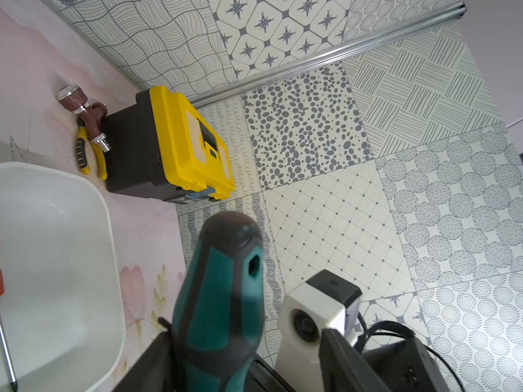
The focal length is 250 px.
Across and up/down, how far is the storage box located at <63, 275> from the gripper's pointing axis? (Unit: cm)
26.0 cm to the left, then 15.4 cm down
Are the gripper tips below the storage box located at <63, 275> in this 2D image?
yes
